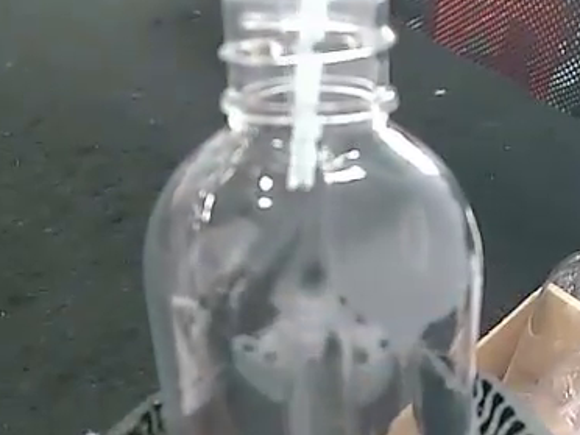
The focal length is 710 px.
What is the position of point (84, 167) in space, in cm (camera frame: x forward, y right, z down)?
(38.0, -10.5, -2.5)

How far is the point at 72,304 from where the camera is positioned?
1.033 feet

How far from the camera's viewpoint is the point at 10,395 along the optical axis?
0.283 metres

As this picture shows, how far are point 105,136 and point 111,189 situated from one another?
0.045m

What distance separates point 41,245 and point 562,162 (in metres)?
0.277

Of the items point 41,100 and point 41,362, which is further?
point 41,100

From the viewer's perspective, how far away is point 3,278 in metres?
0.326

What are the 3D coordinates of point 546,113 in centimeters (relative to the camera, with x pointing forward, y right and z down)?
(42.8, 15.8, -6.5)

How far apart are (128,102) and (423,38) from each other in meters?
0.203

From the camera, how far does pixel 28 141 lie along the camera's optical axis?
396 mm

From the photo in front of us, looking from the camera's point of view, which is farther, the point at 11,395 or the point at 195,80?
the point at 195,80

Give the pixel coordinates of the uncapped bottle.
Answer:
(318, 360)

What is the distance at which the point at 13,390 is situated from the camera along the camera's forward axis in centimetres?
28.4

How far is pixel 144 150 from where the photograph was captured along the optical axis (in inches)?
15.42

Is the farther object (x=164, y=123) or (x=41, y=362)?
(x=164, y=123)

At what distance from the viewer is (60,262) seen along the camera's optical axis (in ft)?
1.091

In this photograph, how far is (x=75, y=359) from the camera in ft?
0.967

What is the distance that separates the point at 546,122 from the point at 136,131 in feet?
0.786
